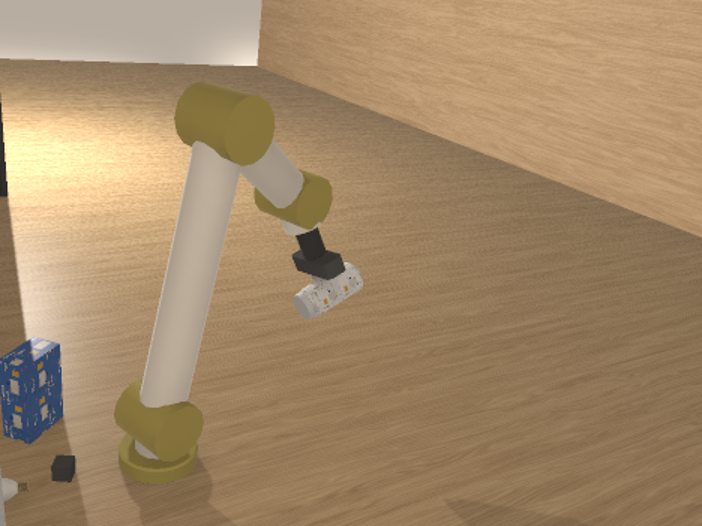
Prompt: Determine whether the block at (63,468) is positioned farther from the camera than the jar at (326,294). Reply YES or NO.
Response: NO.

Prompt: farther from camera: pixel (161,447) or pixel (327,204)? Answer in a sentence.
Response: When pixel (161,447) and pixel (327,204) are compared by camera distance, the farther is pixel (327,204).

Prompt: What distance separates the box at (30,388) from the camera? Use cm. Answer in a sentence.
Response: The distance between the lens and the box at (30,388) is 123cm.

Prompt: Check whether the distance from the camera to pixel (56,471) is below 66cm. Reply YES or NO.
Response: NO.

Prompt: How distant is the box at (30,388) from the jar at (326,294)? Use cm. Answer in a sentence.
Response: The estimated distance from the box at (30,388) to the jar at (326,294) is 61cm.

